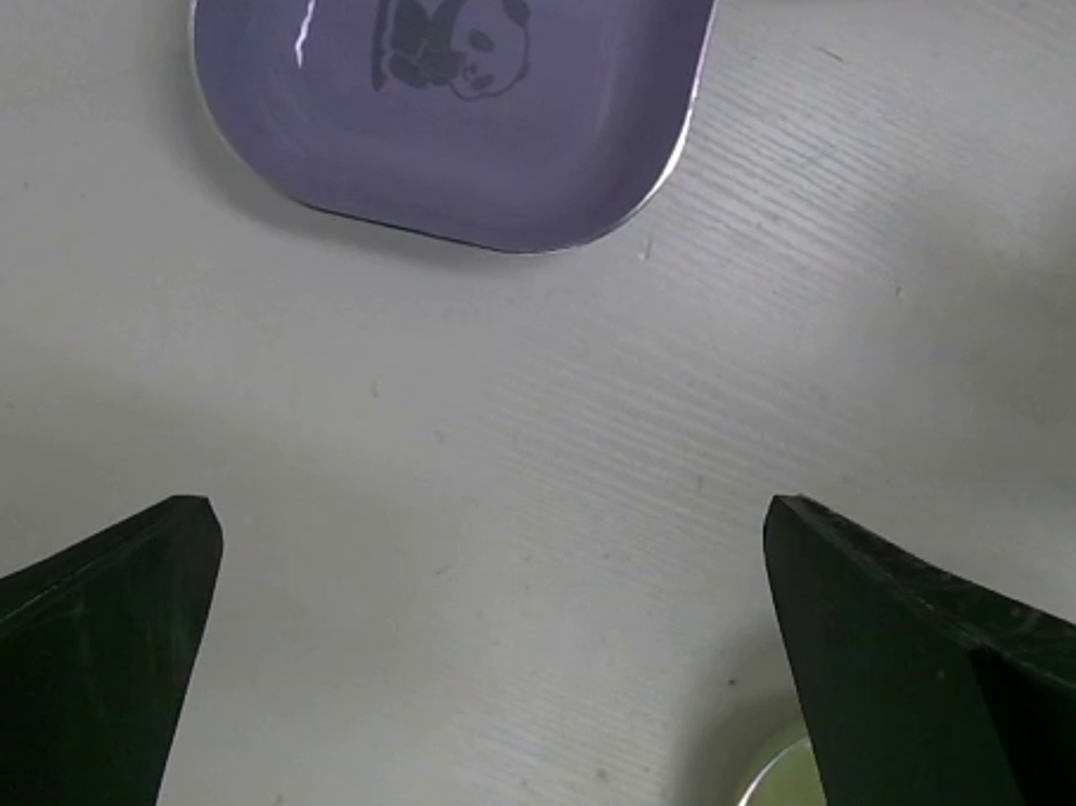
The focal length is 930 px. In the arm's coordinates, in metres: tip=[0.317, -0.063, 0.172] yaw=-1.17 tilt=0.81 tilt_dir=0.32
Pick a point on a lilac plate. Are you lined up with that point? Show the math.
Lilac plate: at (451, 27)
Where the gripper would land if lowered straight down: (468, 424)
Offset right in the picture ≈ -0.003 m
Offset up in the picture ≈ 0.125 m
Picture right, in the arm's axes = (cos(yaw), sin(yaw)) = (cos(-1.17), sin(-1.17)) = (0.390, -0.921)
Picture up, in the arm's axes = (-sin(yaw), cos(yaw)) = (0.921, 0.390)
Move = offset right · picture right + offset up · picture up = -0.003 · (0.390, -0.921) + 0.125 · (0.921, 0.390) = (0.114, 0.052) m
Target = tip + move = (0.317, -0.063) + (0.114, 0.052) = (0.431, -0.011) m
Distance to move = √(0.114² + 0.052²) = 0.125 m
Lined up (within 0.02 m)? 0.125 ≥ 0.02, so no
